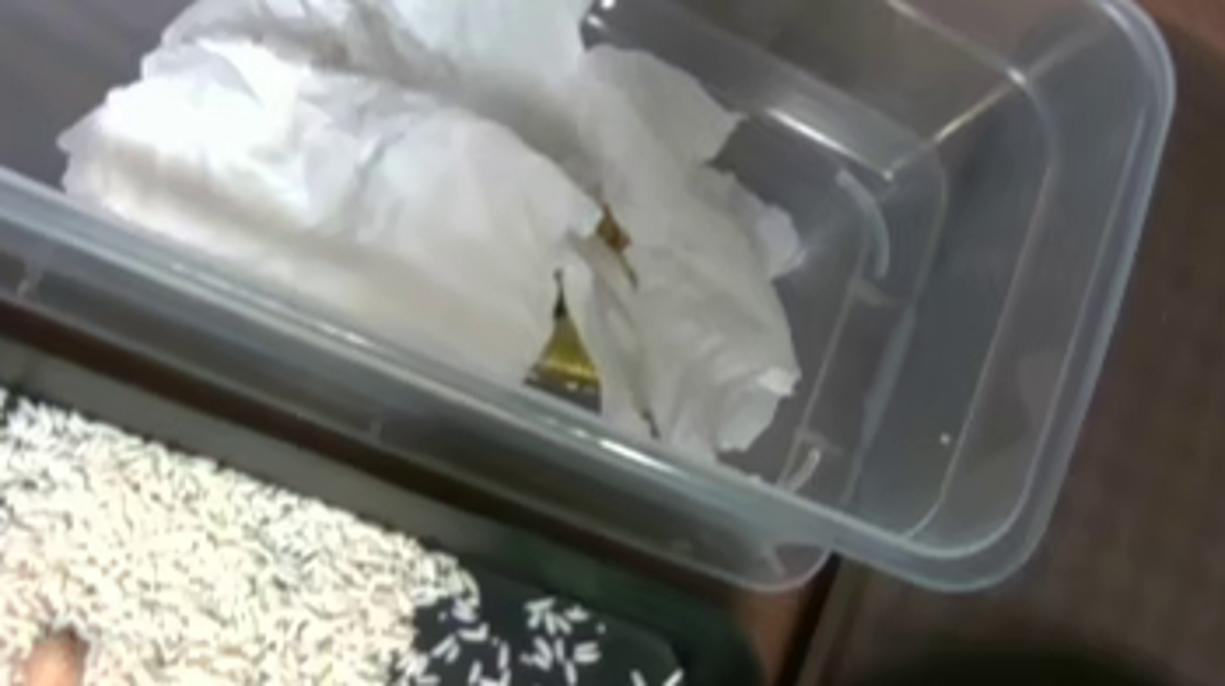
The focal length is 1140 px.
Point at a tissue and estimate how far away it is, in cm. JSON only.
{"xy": [376, 134], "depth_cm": 22.1}
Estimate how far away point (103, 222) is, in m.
0.190
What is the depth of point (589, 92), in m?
0.264
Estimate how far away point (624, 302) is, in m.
0.250
